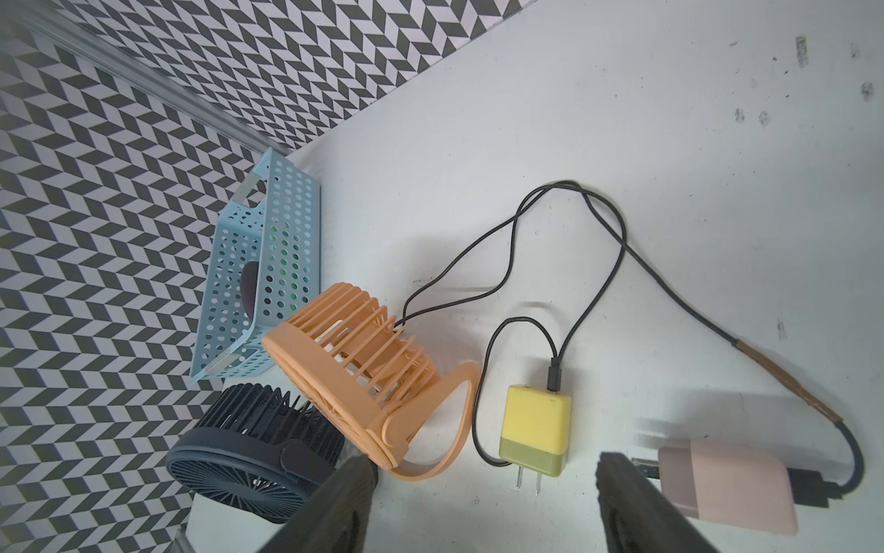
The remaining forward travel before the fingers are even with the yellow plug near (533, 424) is 72 millimeters.
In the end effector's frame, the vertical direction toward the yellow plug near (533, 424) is down.
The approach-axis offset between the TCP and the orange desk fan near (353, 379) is 79 millimeters.
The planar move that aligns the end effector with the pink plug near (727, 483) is 113 millimeters right and 45 millimeters down.
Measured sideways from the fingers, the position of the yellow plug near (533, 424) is 40 millimeters right.
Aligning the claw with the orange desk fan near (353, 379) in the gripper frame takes 68 millimeters left and 40 millimeters down.
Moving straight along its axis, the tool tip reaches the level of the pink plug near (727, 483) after 25 millimeters.
